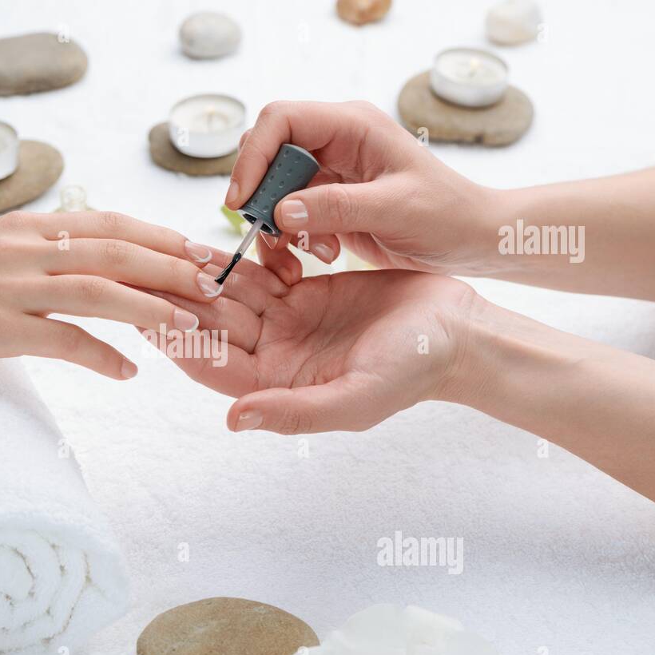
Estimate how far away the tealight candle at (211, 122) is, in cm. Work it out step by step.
Opposite edges: (168, 125), (246, 125)
Physical size ~ 3.9 cm
Apparent size = 246 - 168 = 78 px
Focal length ~ 1800 px
Depth = focal length * physical size / apparent size = 1800 * 3.9 / 78 = 90.0 cm
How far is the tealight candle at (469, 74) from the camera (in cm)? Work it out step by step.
Opposite edges: (429, 78), (509, 78)
Physical size ~ 4.1 cm
Apparent size = 509 - 429 = 80 px
Depth = focal length * physical size / apparent size = 1800 * 4.1 / 80 = 92.2 cm
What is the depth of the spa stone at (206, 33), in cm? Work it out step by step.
Opposite edges: (178, 34), (241, 34)
Physical size ~ 3.4 cm
Apparent size = 241 - 178 = 63 px
Depth = focal length * physical size / apparent size = 1800 * 3.4 / 63 = 97.1 cm
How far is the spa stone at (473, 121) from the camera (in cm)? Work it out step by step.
Opposite edges: (396, 101), (533, 121)
Physical size ~ 7.0 cm
Apparent size = sqrt((533 - 396)**2 + (121 - 101)**2) = 138 px
Depth = focal length * physical size / apparent size = 1800 * 7.0 / 138 = 91.3 cm
